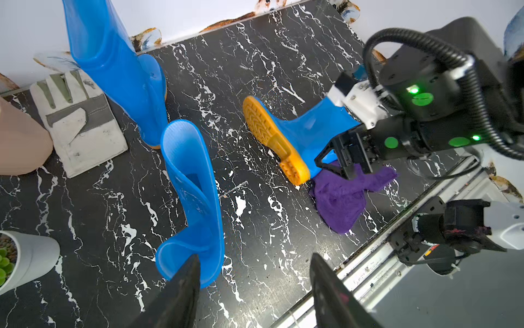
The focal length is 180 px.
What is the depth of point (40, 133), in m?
0.38
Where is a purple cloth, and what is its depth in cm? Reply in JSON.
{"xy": [337, 194], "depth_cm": 43.1}
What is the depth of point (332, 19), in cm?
66.6
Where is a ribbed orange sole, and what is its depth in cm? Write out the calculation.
Position in the image: (266, 132)
Edges: (243, 101), (305, 181)
Size in pixels = sqrt((305 - 243)**2 + (181 - 101)**2) = 101 px
Physical size ~ 23.0 cm
Depth = focal length * physical size / size in pixels = 180 * 23.0 / 101 = 41.0 cm
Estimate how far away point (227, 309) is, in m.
0.36
